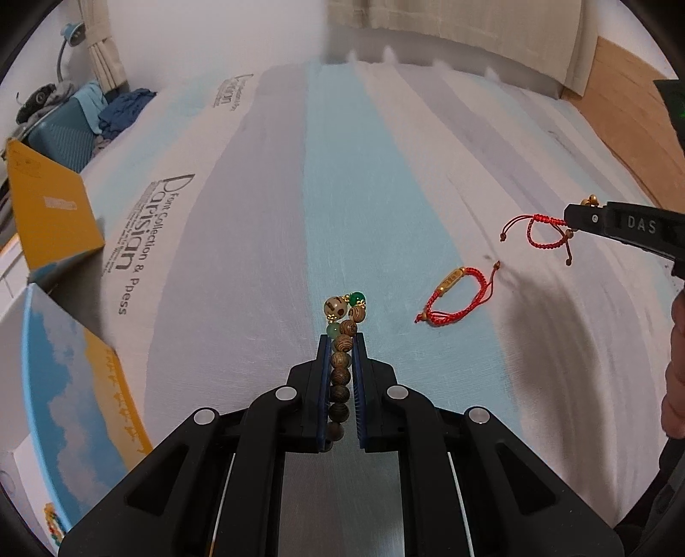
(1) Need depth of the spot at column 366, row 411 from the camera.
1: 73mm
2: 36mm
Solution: 1
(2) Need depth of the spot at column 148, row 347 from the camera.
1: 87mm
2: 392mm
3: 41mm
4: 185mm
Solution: 4
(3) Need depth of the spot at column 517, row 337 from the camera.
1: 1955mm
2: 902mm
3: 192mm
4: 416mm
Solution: 3
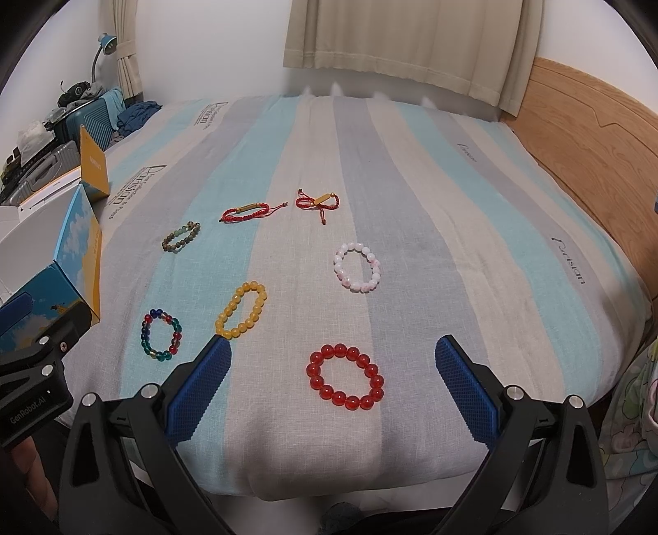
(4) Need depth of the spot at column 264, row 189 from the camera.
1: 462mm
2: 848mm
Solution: 1
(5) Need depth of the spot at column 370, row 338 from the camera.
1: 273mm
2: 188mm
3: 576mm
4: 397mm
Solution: 1
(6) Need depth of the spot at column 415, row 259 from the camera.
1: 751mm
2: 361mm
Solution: 2
